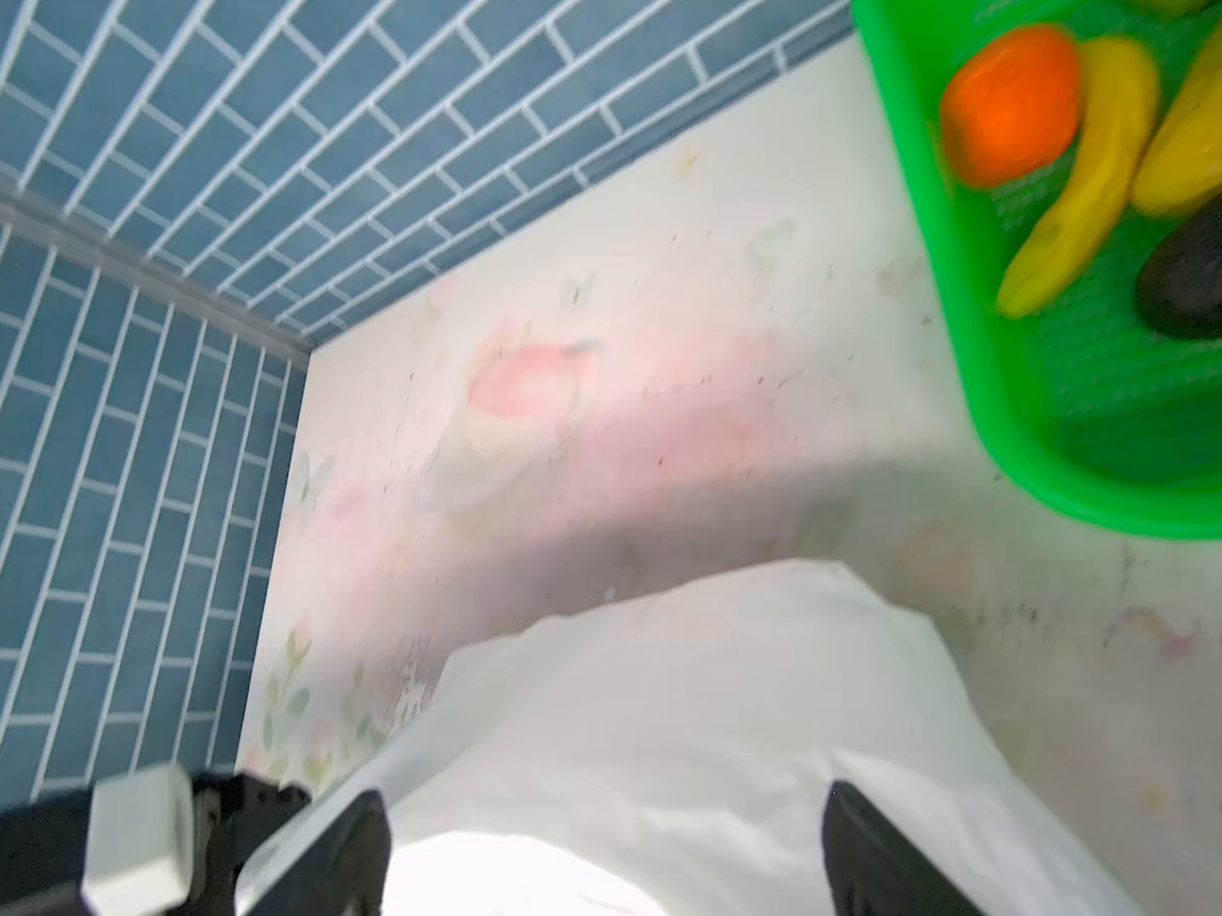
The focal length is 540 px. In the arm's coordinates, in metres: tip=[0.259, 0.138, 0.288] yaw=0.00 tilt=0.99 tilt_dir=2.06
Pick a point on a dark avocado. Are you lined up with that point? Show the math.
Dark avocado: at (1215, 284)
Going straight down, the gripper lands at: (878, 749)
Error right in the image ≈ 0.174 m
Error up in the image ≈ 0.178 m
Image right, in the arm's axes = (cos(yaw), sin(yaw)) = (cos(0.00), sin(0.00)) = (1.000, 0.000)
Image up, in the arm's axes = (-sin(yaw), cos(yaw)) = (0.000, 1.000)
Move = error right × image right + error up × image up = 0.174 × (1.000, 0.000) + 0.178 × (0.000, 1.000) = (0.174, 0.178) m
Target = tip + move = (0.259, 0.138) + (0.174, 0.178) = (0.433, 0.316) m
Length of the move = √(0.174² + 0.178²) = 0.249 m
Lined up (within 0.02 m)? 0.249 ≥ 0.02, so no
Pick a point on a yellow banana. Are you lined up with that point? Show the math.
Yellow banana: at (1070, 234)
Going straight down, the gripper lands at: (878, 749)
Error right in the image ≈ 0.141 m
Error up in the image ≈ 0.237 m
Image right, in the arm's axes = (cos(yaw), sin(yaw)) = (cos(0.00), sin(0.00)) = (1.000, 0.000)
Image up, in the arm's axes = (-sin(yaw), cos(yaw)) = (0.000, 1.000)
Move = error right × image right + error up × image up = 0.141 × (1.000, 0.000) + 0.237 × (0.000, 1.000) = (0.141, 0.237) m
Target = tip + move = (0.259, 0.138) + (0.141, 0.237) = (0.400, 0.375) m
Length of the move = √(0.141² + 0.237²) = 0.276 m
Lined up (within 0.02 m)? 0.276 ≥ 0.02, so no
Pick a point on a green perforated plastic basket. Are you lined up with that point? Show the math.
Green perforated plastic basket: at (1166, 438)
Going straight down, the gripper lands at: (878, 749)
Error right in the image ≈ 0.156 m
Error up in the image ≈ 0.135 m
Image right, in the arm's axes = (cos(yaw), sin(yaw)) = (cos(0.00), sin(0.00)) = (1.000, 0.000)
Image up, in the arm's axes = (-sin(yaw), cos(yaw)) = (0.000, 1.000)
Move = error right × image right + error up × image up = 0.156 × (1.000, 0.000) + 0.135 × (0.000, 1.000) = (0.156, 0.135) m
Target = tip + move = (0.259, 0.138) + (0.156, 0.135) = (0.415, 0.273) m
Length of the move = √(0.156² + 0.135²) = 0.206 m
Lined up (within 0.02 m)? 0.206 ≥ 0.02, so no
